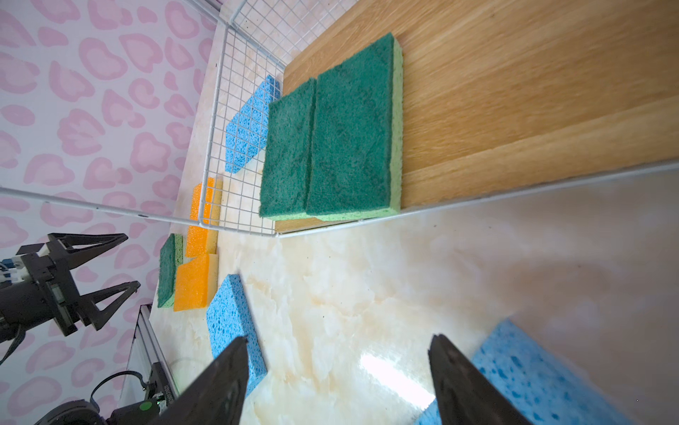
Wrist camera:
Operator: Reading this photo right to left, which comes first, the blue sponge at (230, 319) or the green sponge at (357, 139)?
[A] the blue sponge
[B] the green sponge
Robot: B
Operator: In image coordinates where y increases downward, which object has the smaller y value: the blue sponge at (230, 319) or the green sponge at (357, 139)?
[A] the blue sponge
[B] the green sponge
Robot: B
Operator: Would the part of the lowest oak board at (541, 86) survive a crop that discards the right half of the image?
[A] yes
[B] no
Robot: B
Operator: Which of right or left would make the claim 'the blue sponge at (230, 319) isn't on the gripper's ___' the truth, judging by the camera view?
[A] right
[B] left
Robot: A
